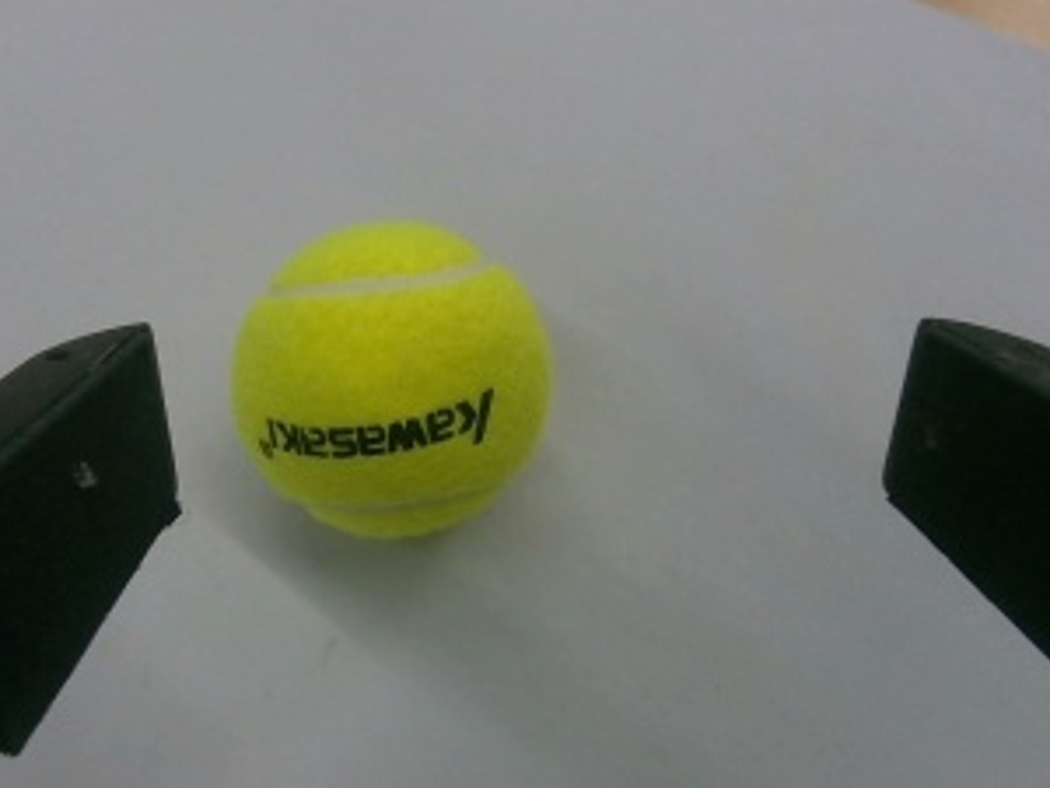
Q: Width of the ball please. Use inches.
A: Approx. 2.3 in.
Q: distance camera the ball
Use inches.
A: Approx. 5.2 in.
